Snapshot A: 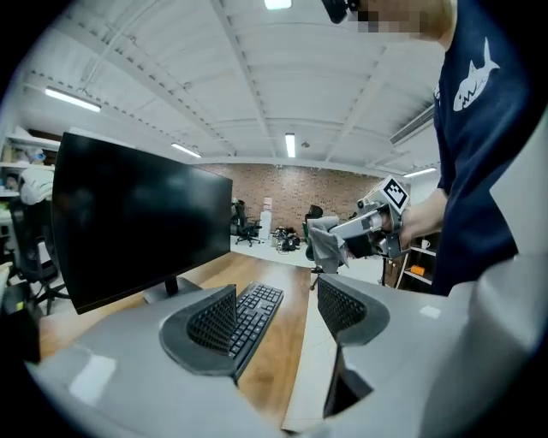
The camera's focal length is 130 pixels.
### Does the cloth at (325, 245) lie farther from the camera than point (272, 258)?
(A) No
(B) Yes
A

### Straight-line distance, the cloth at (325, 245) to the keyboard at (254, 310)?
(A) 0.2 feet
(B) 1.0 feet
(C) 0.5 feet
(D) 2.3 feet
B

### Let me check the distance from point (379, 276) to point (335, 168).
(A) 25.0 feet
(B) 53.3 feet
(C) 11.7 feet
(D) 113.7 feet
C

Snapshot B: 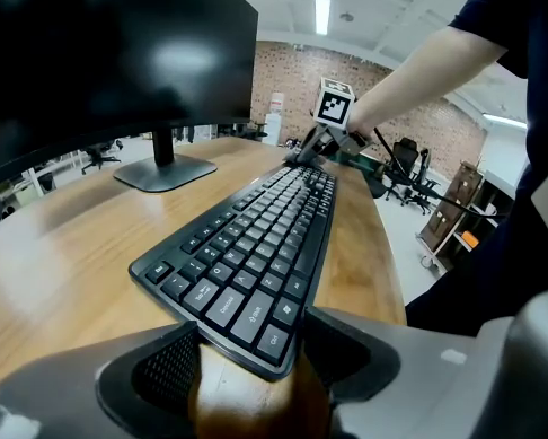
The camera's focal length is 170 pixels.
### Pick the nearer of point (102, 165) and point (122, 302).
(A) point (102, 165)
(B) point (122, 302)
B

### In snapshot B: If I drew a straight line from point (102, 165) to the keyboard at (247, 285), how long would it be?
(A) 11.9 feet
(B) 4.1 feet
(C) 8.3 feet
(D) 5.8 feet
A

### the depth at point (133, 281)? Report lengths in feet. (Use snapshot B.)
0.3 feet

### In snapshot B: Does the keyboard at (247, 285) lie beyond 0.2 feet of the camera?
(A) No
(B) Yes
B

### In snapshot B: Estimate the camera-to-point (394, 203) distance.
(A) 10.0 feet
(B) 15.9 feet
A

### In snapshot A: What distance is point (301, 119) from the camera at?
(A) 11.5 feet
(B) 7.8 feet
B

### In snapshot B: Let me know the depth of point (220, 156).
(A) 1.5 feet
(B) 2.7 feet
A

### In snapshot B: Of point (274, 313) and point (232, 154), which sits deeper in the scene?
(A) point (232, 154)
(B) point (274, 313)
A

